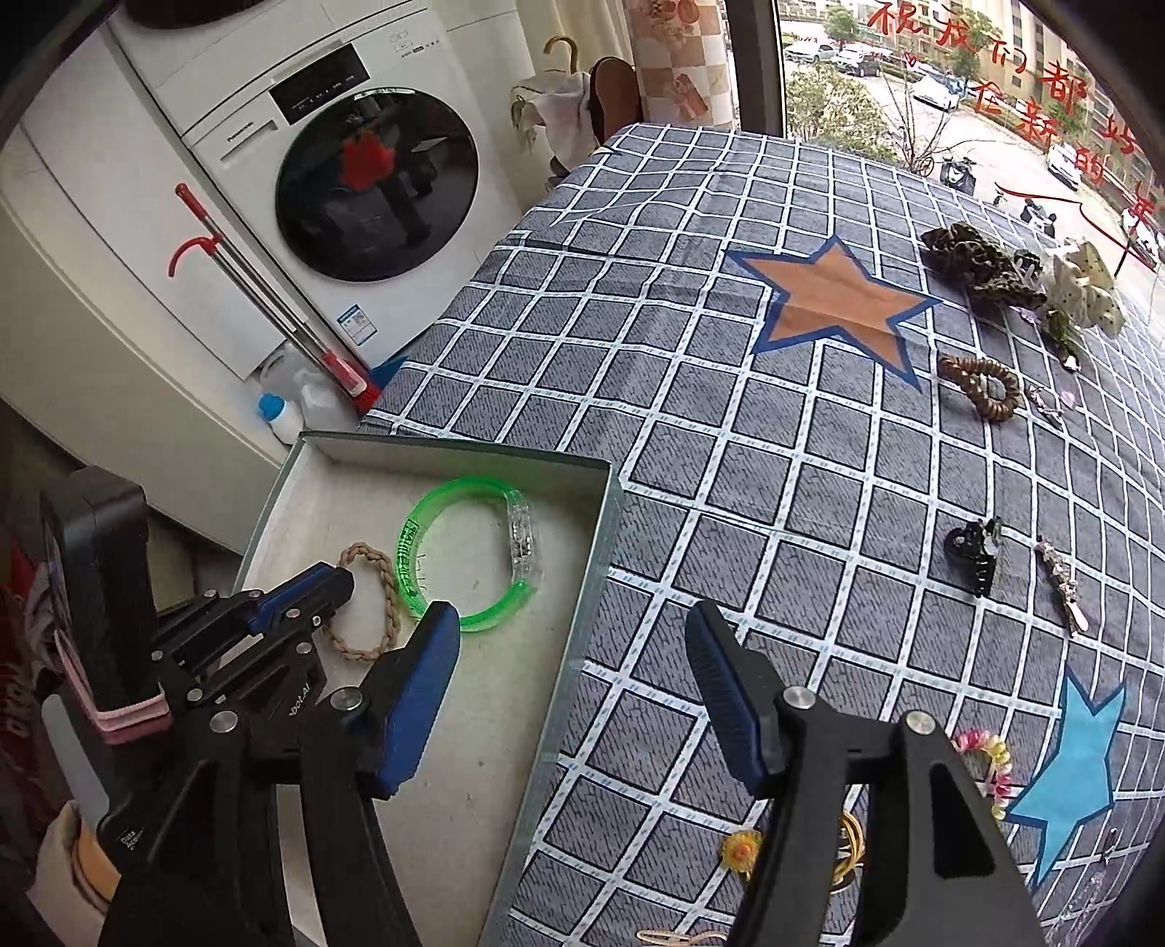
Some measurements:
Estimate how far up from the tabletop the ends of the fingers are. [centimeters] I'd estimate 6.6 cm.
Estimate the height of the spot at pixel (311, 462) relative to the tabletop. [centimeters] Its height is 1.7 cm.
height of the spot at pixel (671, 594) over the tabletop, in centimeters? Its height is 0.0 cm.
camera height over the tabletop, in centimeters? It's 19.4 cm up.
